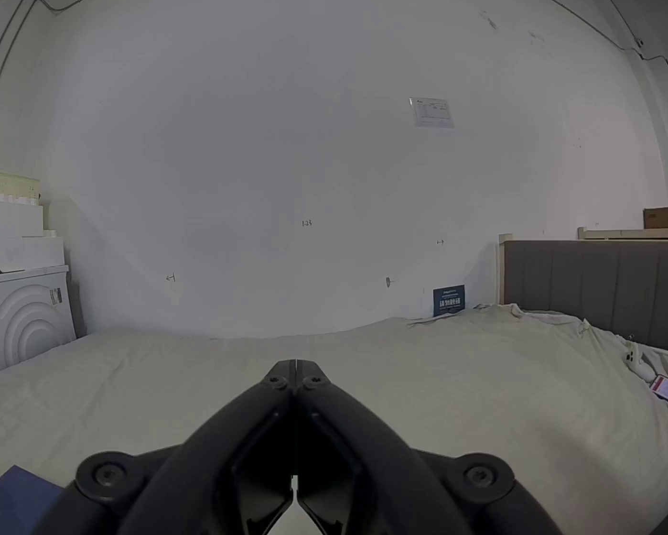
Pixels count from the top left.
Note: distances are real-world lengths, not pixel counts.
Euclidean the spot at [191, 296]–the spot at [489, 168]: 1.583 metres
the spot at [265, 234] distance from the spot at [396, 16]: 1.434 metres
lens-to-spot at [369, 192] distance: 1.151 metres
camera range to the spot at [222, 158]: 1.061 metres
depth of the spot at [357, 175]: 1.138 metres
